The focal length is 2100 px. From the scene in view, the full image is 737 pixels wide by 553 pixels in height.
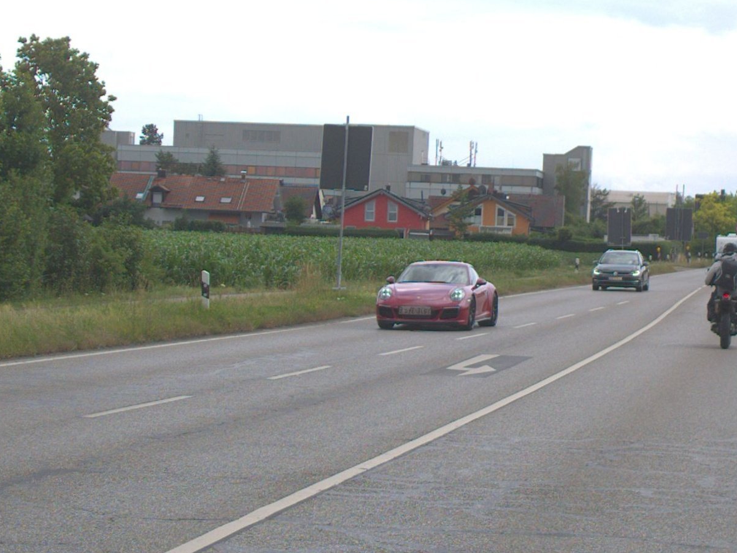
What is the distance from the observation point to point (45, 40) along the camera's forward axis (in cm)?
5528

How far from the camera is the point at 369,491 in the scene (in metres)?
12.9

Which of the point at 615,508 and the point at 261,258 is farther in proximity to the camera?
the point at 261,258

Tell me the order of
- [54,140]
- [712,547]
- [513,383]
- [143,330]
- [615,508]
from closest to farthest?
[712,547] < [615,508] < [513,383] < [143,330] < [54,140]

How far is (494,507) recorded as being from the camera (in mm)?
12127

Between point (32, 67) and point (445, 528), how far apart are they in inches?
1825

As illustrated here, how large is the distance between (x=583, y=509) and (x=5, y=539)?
3572 mm

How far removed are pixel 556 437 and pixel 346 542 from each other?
650 cm

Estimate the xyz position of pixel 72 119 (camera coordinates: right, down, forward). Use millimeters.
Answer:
(-7800, -4103, 55335)

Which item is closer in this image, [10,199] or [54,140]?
[10,199]

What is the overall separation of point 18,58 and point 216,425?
115 ft

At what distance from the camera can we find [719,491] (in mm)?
13605

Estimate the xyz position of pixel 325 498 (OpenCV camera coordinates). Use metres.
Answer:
(-0.25, 1.30, 12.38)

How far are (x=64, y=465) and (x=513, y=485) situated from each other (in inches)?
115

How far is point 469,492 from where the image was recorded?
13.0 m

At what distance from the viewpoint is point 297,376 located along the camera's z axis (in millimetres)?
23789

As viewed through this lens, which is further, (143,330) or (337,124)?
(337,124)

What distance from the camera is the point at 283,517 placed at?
1148cm

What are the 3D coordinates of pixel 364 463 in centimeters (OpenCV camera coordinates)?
(-3, 127, 1440)

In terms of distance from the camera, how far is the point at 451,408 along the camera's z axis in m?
19.8

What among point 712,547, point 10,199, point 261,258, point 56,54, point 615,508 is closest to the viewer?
point 712,547

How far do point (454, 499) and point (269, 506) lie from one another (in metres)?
1.32

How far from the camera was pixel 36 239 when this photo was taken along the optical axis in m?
46.0
